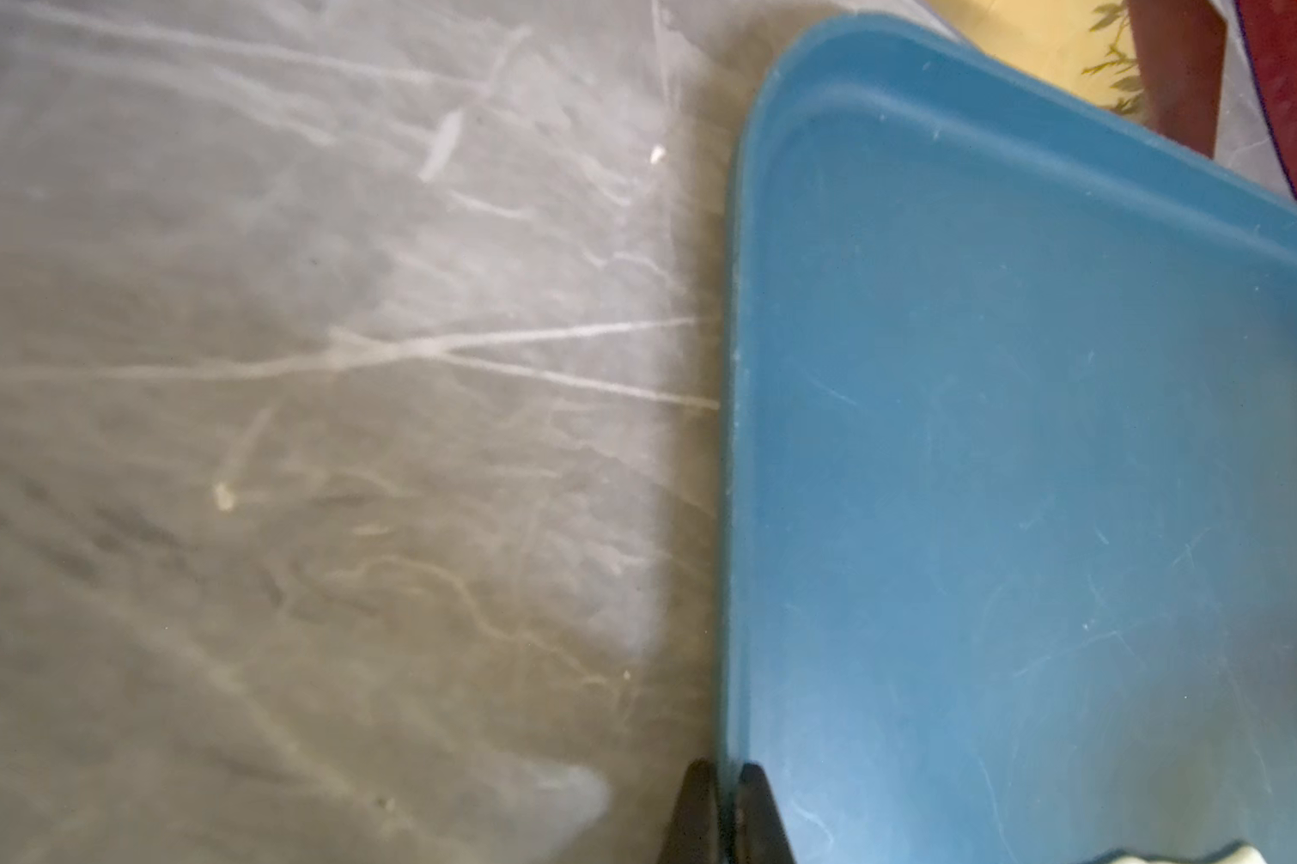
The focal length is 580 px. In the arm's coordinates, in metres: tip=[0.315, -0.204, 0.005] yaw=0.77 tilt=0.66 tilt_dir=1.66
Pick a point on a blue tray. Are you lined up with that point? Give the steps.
Blue tray: pixel (1046, 417)
Going straight down, the gripper lands at: (713, 791)
Offset right in the image: about 0.084 m
Offset up in the image: about 0.062 m
Image right, in the arm's axes = (cos(yaw), sin(yaw)) = (cos(0.77), sin(0.77)) = (0.718, 0.696)
Image up, in the arm's axes = (-sin(yaw), cos(yaw)) = (-0.696, 0.718)
Move = offset right * image right + offset up * image up = 0.084 * (0.718, 0.696) + 0.062 * (-0.696, 0.718) = (0.017, 0.103) m
Goal = tip + move = (0.315, -0.204) + (0.017, 0.103) = (0.332, -0.101) m
Length of the move = sqrt(0.017^2 + 0.103^2) = 0.104 m
Lined up (within 0.02 m)? 0.104 >= 0.02, so no
